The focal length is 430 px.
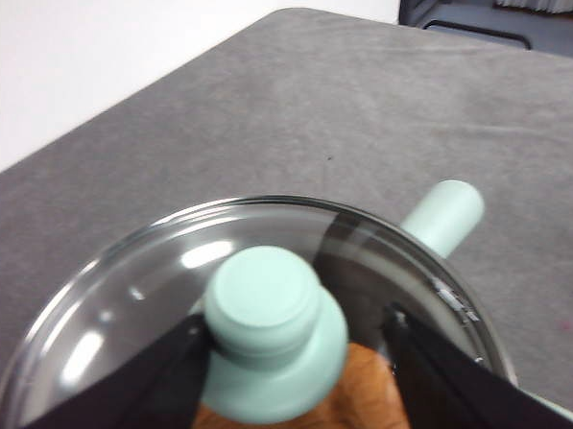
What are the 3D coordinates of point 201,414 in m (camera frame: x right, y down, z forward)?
(-0.025, 0.059, 0.131)

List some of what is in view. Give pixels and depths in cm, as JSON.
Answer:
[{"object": "lid", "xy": [179, 262], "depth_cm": 17.9}]

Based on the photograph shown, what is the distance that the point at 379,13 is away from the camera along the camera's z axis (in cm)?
121.3

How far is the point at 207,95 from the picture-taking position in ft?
1.875

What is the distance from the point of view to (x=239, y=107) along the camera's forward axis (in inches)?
21.60

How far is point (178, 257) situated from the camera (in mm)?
179

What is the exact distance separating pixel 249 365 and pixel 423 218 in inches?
5.78

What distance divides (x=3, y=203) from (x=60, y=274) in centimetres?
12.6

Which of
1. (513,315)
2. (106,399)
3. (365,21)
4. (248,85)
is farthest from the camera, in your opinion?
(365,21)

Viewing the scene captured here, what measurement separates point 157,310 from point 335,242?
2.93 inches

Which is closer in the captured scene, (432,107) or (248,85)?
(432,107)

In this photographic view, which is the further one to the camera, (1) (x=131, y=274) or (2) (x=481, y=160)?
(2) (x=481, y=160)

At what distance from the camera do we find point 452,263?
0.357 metres

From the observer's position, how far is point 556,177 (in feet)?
1.406

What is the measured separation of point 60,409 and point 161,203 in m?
0.358

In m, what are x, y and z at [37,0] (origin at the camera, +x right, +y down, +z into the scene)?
(-0.249, -0.215, 0.445)

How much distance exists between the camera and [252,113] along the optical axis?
0.536 meters

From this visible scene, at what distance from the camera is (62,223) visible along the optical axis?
1.338ft
